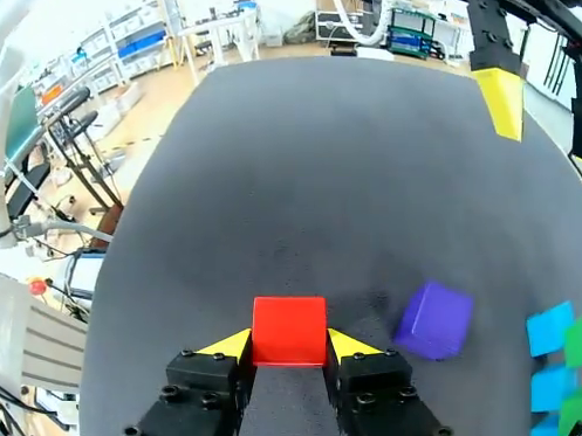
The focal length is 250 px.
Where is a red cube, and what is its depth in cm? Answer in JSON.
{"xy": [288, 326], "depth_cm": 9.4}
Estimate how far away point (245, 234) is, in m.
0.166
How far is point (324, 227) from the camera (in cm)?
16.6
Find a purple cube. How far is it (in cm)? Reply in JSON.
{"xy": [435, 324], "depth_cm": 10.0}
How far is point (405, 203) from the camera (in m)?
0.174
